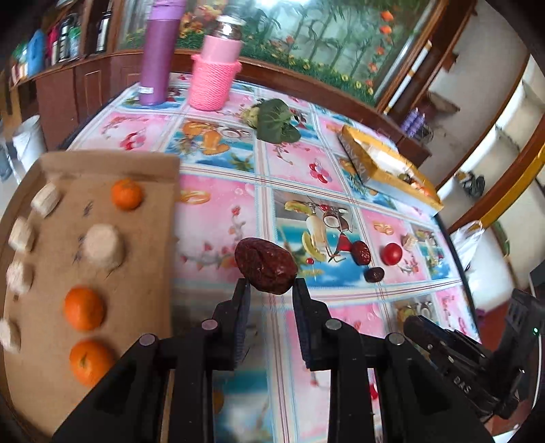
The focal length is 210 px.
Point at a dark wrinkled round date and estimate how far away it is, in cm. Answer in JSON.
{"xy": [269, 268], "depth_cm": 11.4}
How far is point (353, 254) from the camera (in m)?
0.24
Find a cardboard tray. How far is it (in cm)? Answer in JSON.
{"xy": [373, 176], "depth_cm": 33.2}
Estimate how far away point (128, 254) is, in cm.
14.9
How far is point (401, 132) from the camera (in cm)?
117.1
